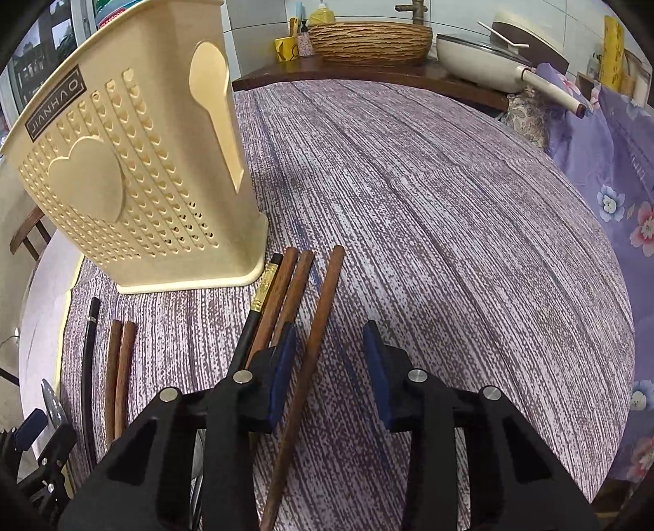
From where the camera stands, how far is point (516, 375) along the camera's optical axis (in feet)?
0.334

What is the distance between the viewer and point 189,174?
8.5 cm

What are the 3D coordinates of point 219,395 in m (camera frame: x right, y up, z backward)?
(-0.032, -0.039, -0.064)

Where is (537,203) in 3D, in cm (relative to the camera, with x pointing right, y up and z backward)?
(20.6, 6.0, -17.9)

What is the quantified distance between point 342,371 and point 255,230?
0.320 feet

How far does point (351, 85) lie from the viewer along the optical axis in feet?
1.289

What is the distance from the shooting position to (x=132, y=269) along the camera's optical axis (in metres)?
0.133

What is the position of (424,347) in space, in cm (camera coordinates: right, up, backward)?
(5.0, -4.3, -12.0)

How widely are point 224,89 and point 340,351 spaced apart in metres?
0.145

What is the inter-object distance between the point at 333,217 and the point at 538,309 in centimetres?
16.0

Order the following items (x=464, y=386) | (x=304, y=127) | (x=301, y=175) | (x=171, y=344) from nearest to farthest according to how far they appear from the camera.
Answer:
1. (x=464, y=386)
2. (x=171, y=344)
3. (x=301, y=175)
4. (x=304, y=127)

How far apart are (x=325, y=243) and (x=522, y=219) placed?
171 millimetres

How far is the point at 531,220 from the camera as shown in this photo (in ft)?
0.547

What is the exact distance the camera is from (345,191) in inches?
7.73

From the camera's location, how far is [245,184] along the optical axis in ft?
0.444

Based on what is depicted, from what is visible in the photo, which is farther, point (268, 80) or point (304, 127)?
point (268, 80)

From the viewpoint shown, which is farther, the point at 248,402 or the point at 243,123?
the point at 243,123

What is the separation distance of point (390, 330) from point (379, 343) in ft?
0.122

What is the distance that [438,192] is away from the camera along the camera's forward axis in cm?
19.0

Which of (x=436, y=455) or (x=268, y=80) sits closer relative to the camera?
(x=436, y=455)

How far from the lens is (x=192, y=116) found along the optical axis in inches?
2.75

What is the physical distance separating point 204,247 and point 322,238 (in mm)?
77

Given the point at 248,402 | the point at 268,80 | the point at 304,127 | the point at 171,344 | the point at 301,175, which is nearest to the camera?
the point at 248,402
